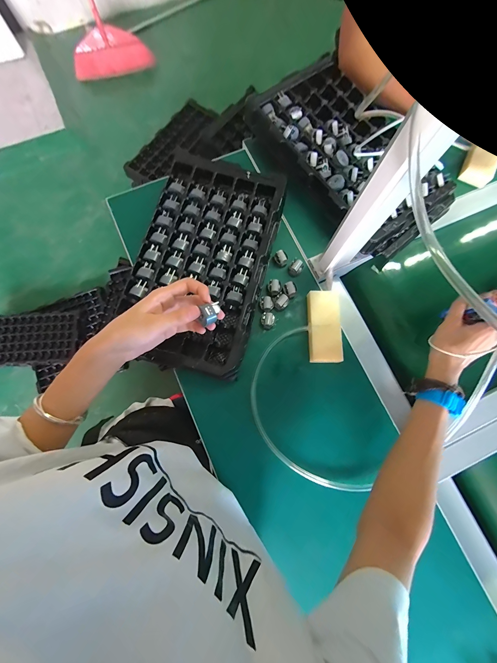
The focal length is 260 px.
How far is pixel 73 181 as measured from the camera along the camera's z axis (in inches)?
57.17

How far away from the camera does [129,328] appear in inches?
11.10

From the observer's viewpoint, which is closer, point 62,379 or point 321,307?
point 62,379

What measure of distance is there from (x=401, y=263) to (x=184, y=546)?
57.3cm

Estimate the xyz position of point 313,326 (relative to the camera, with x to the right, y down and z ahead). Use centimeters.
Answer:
(10.9, -0.9, 43.8)

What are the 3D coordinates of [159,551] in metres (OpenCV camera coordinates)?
(-0.073, 0.180, 0.213)

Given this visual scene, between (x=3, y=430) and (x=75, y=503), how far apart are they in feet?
0.506

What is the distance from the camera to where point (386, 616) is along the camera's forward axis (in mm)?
222

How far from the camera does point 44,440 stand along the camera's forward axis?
0.321 m

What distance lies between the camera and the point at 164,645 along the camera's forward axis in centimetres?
16.3

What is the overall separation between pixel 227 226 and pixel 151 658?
0.467 m

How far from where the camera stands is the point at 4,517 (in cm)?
17.8

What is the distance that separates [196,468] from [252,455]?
0.331ft

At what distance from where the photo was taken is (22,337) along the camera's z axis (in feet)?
3.790

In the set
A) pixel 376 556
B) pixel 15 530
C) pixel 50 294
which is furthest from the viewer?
pixel 50 294

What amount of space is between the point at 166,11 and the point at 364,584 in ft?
9.445

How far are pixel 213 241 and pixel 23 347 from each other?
1.189 metres

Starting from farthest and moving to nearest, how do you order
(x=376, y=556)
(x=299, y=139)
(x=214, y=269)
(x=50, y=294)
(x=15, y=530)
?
1. (x=50, y=294)
2. (x=299, y=139)
3. (x=214, y=269)
4. (x=376, y=556)
5. (x=15, y=530)

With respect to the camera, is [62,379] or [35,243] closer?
[62,379]

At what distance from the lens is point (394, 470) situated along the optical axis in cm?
33.7

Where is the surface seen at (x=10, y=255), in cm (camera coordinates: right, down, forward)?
(-122.0, -39.0, 133.8)

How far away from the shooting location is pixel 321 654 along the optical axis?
20.4 centimetres

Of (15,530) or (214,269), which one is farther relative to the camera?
(214,269)
